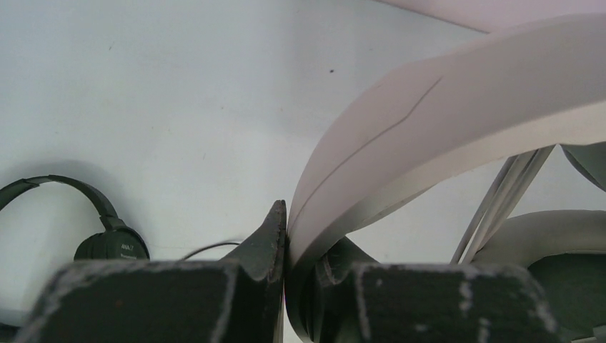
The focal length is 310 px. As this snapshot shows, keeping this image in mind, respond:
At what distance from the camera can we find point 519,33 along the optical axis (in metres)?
0.072

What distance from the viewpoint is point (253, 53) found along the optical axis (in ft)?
1.349

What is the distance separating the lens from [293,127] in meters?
0.405

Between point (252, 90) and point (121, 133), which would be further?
point (252, 90)

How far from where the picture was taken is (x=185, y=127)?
37.3 centimetres

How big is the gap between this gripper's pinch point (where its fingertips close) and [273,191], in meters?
0.237

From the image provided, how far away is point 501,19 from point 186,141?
51.7 centimetres

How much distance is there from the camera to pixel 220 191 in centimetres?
36.9

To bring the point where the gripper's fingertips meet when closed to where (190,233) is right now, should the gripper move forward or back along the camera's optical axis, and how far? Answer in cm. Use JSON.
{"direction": "forward", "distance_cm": 20.4}

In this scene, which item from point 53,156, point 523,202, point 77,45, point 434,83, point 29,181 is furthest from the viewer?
point 523,202

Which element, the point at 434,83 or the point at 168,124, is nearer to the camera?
the point at 434,83

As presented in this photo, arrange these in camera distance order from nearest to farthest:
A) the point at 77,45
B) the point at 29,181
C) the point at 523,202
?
1. the point at 29,181
2. the point at 77,45
3. the point at 523,202

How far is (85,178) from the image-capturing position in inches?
13.34

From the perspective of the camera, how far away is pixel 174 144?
36.7 centimetres

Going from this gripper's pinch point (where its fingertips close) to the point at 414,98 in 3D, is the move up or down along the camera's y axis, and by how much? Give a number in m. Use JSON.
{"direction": "up", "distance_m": 0.036}

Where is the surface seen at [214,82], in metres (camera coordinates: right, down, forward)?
(-0.116, -0.115, 0.392)

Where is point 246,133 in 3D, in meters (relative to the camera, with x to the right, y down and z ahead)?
(-0.075, -0.048, 0.389)

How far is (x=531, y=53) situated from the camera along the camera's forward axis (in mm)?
67

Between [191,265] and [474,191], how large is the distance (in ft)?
1.614

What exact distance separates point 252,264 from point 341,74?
15.78 inches

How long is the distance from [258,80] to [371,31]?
0.194 m

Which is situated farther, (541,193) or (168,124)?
(541,193)

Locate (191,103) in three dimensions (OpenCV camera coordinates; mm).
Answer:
(-141, -85, 381)

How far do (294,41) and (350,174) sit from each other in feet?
1.296

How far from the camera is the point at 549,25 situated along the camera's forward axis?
71 millimetres

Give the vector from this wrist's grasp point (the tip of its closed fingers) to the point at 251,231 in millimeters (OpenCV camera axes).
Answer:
(-62, 53, 220)

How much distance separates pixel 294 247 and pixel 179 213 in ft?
0.993
